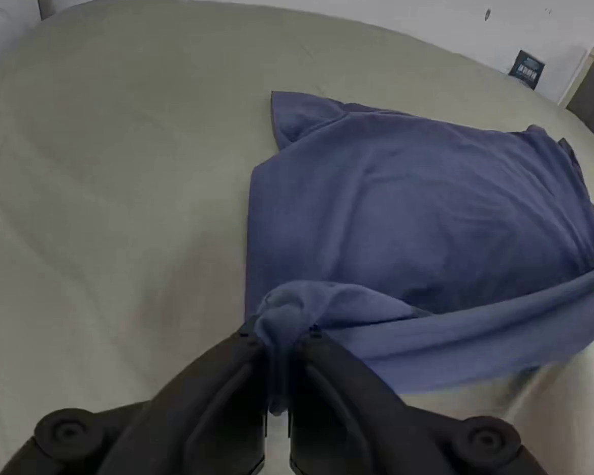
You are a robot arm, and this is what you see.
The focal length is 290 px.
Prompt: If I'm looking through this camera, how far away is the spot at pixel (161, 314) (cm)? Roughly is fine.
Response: ~19 cm.

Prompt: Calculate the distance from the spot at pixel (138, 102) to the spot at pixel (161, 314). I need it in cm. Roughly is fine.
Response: ~27 cm.

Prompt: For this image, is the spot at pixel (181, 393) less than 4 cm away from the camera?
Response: No.

